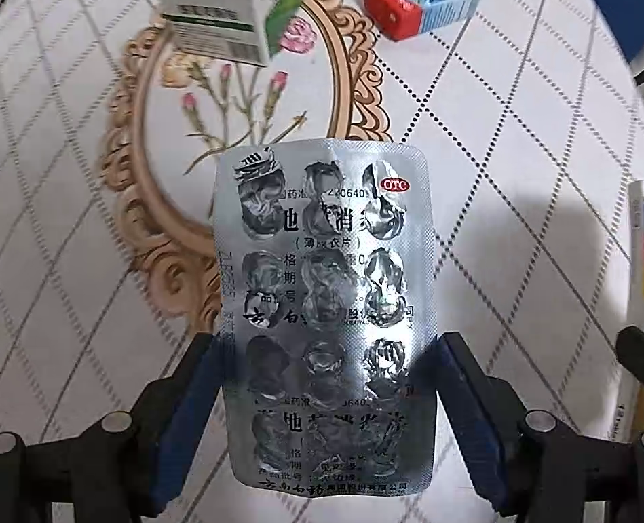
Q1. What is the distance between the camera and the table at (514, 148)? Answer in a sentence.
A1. Seen from the camera, the table at (514, 148) lies at a depth of 0.268 meters.

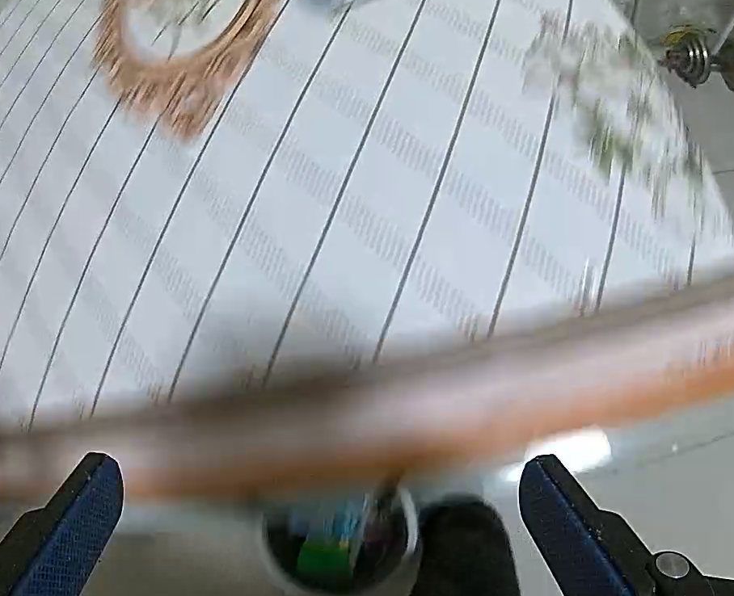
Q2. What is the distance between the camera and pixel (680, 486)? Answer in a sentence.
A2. Seen from the camera, pixel (680, 486) lies at a depth of 0.822 meters.

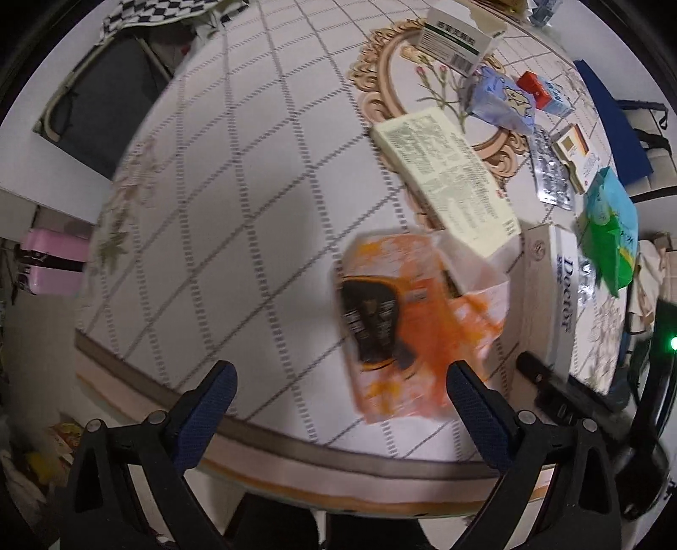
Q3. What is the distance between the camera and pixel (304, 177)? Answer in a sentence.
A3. Seen from the camera, pixel (304, 177) lies at a depth of 0.181 meters.

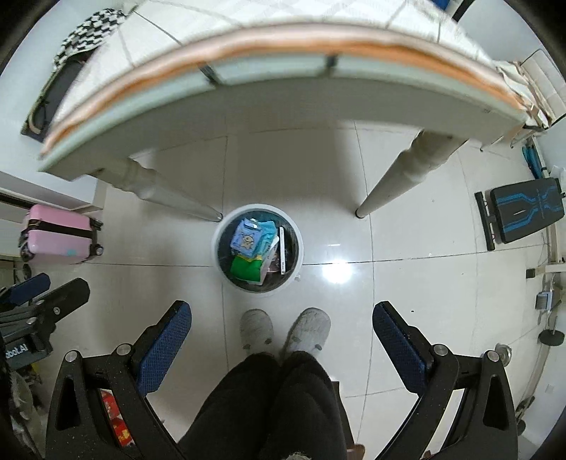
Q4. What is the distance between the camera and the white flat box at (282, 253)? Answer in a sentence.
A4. Seen from the camera, the white flat box at (282, 253) lies at a depth of 0.612 meters.

